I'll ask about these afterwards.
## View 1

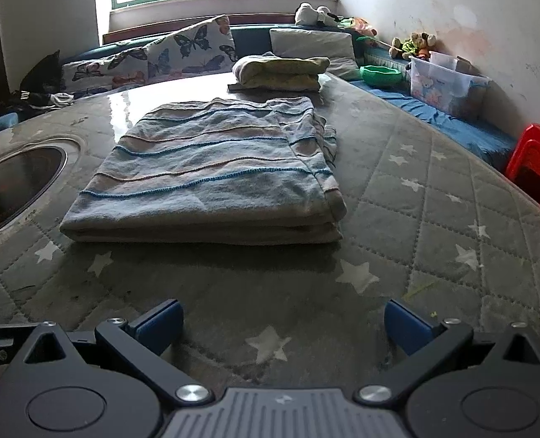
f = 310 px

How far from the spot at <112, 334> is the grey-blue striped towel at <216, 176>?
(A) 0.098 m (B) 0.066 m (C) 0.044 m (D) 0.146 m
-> D
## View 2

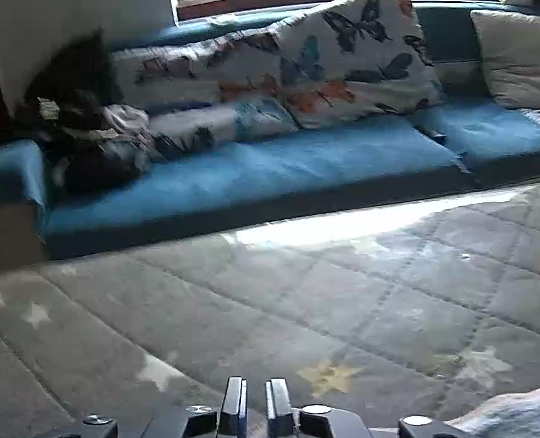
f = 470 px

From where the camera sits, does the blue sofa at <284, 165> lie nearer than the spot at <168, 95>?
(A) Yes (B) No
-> A
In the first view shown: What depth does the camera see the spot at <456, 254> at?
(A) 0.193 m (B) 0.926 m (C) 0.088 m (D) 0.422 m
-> A
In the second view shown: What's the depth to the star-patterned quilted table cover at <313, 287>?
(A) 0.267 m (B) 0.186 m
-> A
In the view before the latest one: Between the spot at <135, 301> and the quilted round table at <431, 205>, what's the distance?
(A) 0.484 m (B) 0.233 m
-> B
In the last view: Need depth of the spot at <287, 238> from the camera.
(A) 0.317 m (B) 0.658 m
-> A
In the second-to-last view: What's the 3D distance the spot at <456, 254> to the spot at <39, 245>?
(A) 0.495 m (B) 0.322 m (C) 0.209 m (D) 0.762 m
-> B
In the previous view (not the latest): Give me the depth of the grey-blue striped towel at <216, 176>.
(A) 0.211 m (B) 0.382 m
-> A
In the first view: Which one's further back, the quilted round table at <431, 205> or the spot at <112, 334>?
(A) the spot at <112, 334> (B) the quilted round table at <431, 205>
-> B
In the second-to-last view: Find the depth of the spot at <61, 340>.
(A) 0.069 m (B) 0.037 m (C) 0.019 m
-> A
